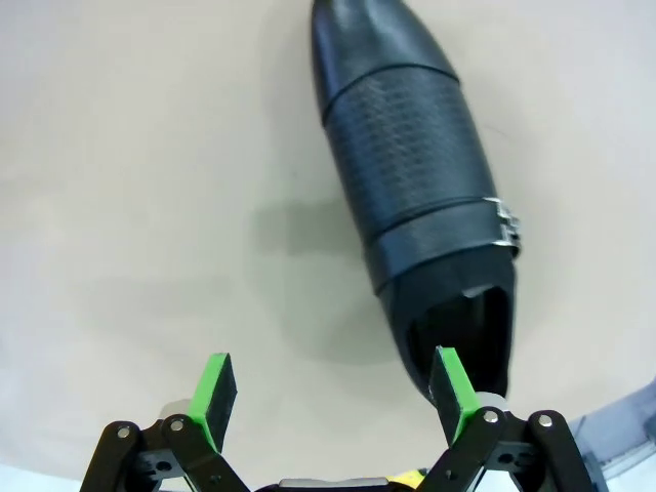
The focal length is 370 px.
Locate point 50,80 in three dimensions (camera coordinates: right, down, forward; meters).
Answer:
(-0.207, -0.130, 0.200)

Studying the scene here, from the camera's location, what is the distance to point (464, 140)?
171 mm

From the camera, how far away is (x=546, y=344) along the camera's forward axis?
0.291 meters

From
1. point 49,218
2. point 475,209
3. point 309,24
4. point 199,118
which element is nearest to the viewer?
point 475,209

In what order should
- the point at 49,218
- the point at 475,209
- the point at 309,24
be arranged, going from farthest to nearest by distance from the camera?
the point at 49,218 > the point at 309,24 > the point at 475,209

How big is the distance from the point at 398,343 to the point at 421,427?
7.90 inches

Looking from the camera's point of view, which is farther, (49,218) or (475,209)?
(49,218)

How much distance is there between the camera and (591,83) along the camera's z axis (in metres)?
0.201

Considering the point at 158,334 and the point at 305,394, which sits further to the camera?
the point at 305,394

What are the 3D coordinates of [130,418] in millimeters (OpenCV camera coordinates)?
(-210, 175, 331)

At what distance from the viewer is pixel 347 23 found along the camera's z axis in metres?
0.165

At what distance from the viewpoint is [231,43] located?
0.199m

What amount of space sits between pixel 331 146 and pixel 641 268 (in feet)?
1.012

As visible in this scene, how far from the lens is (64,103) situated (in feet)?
0.682

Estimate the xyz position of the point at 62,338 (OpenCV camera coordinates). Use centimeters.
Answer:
(-26.0, 8.2, 29.2)

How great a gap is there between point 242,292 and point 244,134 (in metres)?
0.113

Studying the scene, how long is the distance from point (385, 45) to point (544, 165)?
0.145m

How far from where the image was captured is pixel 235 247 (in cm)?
25.4

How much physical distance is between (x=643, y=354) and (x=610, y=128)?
0.272 metres

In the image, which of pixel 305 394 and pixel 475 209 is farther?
pixel 305 394

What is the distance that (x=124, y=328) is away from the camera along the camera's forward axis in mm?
284

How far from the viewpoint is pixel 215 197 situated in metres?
0.239

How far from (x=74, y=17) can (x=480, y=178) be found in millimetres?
289
